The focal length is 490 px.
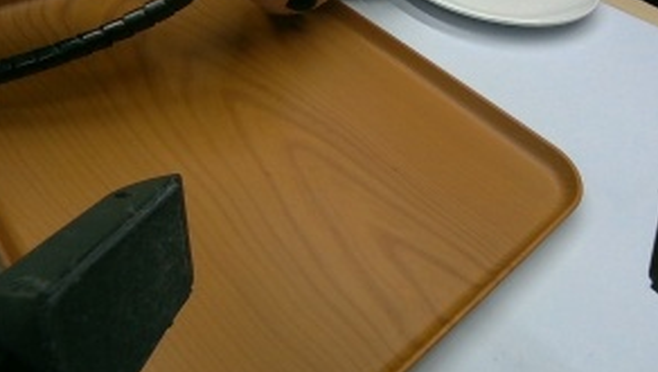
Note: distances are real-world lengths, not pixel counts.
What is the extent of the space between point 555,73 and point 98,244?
14.48 inches

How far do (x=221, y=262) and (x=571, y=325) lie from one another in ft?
0.547

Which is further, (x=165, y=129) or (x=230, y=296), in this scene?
(x=165, y=129)

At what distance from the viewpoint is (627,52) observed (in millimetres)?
382

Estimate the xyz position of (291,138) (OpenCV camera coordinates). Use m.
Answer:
(-0.021, -0.028, 0.294)

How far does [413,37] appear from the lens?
382 millimetres

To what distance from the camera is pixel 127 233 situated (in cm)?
7.2

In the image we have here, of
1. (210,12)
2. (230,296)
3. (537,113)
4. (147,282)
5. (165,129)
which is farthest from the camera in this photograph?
(210,12)

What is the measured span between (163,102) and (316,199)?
0.395 ft

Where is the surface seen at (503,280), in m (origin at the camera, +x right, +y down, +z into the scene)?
(0.085, 0.046, 0.233)

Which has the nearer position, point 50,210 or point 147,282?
point 147,282

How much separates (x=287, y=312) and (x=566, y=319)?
0.429 feet

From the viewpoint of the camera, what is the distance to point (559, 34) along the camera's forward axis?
397 mm

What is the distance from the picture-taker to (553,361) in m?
0.211

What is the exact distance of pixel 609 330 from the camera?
222 mm

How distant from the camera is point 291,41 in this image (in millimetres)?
360

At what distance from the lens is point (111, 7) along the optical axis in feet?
1.244

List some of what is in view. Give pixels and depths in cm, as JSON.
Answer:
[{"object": "tray", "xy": [273, 186], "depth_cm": 26.9}]
